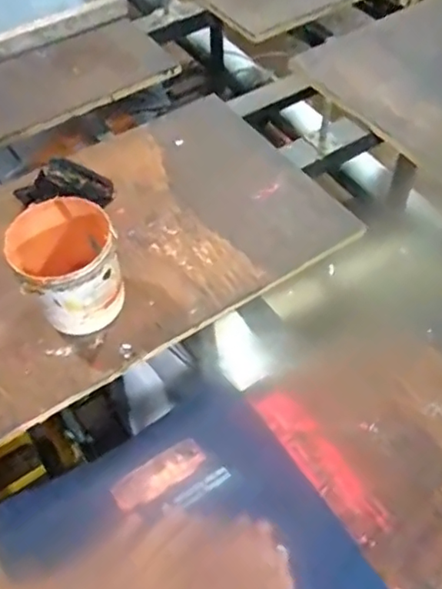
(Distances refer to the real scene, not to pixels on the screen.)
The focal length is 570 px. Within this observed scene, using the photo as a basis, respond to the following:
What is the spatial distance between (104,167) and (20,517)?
0.541 metres

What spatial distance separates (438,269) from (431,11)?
0.669 meters

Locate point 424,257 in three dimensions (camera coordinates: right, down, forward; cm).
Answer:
(54.9, -10.0, 154.0)

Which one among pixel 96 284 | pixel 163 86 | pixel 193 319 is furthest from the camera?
pixel 163 86

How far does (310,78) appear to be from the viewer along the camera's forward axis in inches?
43.75

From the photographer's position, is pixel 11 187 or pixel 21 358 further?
pixel 11 187

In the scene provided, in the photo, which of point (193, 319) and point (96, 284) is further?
point (193, 319)

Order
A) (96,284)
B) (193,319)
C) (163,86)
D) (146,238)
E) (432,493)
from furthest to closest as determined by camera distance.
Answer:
(163,86), (146,238), (193,319), (96,284), (432,493)

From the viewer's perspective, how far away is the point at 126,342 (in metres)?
0.717

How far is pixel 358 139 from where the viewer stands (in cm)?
99.4

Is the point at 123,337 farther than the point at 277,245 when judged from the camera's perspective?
No

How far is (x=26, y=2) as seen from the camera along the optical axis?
132.2cm

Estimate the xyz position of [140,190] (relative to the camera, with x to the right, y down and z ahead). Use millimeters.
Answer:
(-129, -167, 917)

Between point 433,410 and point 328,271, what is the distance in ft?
2.783

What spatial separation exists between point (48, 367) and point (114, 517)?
207 mm

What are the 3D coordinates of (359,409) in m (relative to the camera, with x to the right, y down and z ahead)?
(0.158, 0.131, 0.650)

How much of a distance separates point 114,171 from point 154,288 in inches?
10.10

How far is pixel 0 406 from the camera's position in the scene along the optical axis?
67.9cm

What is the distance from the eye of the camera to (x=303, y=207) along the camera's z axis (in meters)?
0.852

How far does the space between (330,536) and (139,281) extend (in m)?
0.397

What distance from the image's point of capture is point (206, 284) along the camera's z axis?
766 millimetres

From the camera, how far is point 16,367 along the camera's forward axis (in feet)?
2.323

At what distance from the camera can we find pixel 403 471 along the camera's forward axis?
602mm
